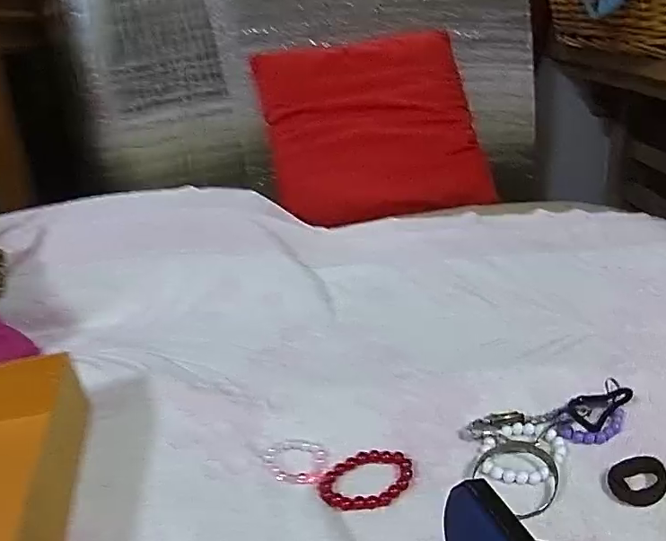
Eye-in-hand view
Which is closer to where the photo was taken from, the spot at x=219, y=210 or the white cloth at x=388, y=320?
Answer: white cloth at x=388, y=320
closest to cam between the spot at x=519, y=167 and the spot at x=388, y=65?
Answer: spot at x=388, y=65
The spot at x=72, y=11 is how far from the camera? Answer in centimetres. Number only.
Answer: 95.9
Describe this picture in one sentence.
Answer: Several beaded bracelets and other small accessories lie on a pale cloth, with a yellow-orange box at the left edge and a red cushion behind.
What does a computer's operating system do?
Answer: Manages its hardware and runs programs
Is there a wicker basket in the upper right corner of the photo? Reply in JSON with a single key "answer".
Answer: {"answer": "yes"}
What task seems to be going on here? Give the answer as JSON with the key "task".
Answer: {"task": "sorting or picking up bracelets and small accessories, perhaps to put them in a box"}
